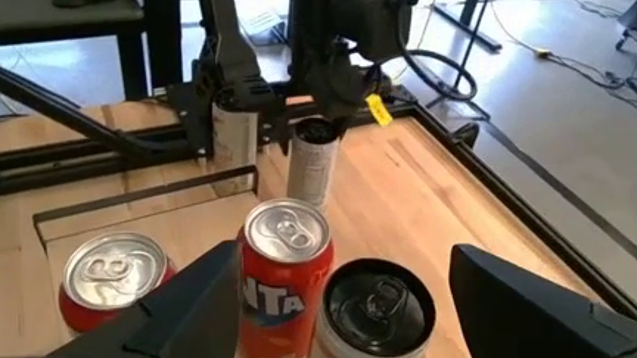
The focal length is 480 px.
Query: Identify whether the red can located at column 120, row 265 is left or right of the gripper in the image.
Result: left
Query: Vertically, in the gripper's view, how far is the red can located at column 120, row 265 from the jaws' center line, in inches? Number only. Use signs: + is up.
Result: -3.3
Query: Distance the end effector must still advance to come level with the red can located at column 120, row 265, in inches? Number only.
Result: 5.4
